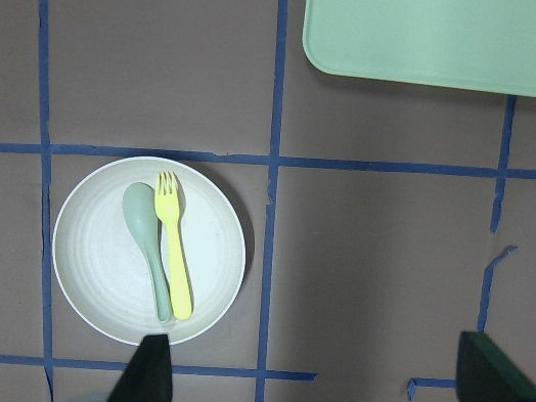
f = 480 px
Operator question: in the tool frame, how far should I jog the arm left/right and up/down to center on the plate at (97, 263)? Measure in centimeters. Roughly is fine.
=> Move 21 cm left and 7 cm down.
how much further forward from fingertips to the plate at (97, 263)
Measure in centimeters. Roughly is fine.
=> The plate at (97, 263): 34 cm.
